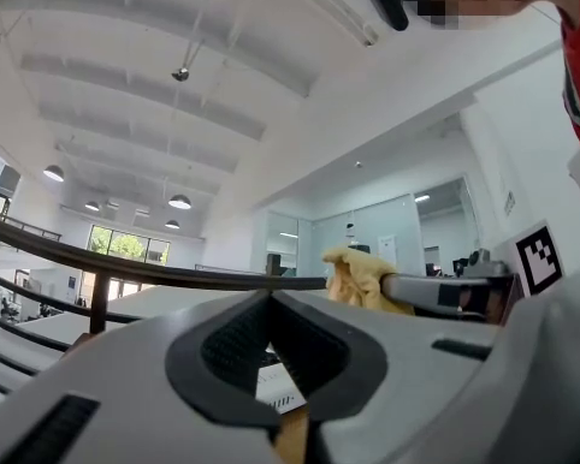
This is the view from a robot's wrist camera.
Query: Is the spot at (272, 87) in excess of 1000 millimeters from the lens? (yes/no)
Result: yes
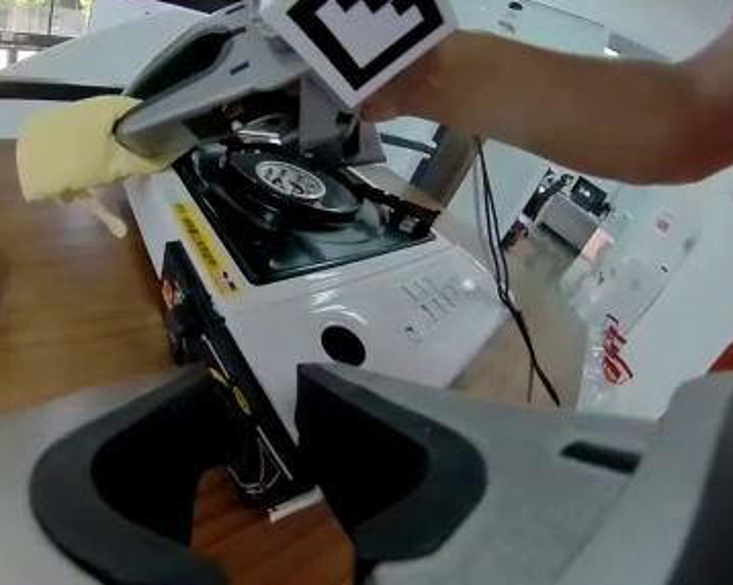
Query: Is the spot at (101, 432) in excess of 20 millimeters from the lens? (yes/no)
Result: yes
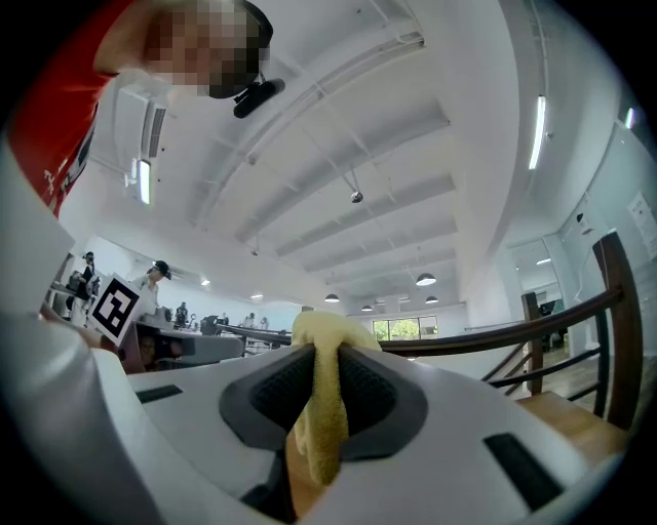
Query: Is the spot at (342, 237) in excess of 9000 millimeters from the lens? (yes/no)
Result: no
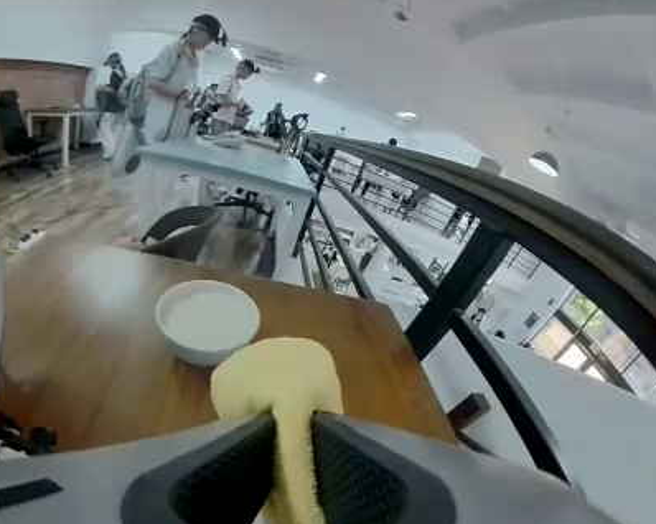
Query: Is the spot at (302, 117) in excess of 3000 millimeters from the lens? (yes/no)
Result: no
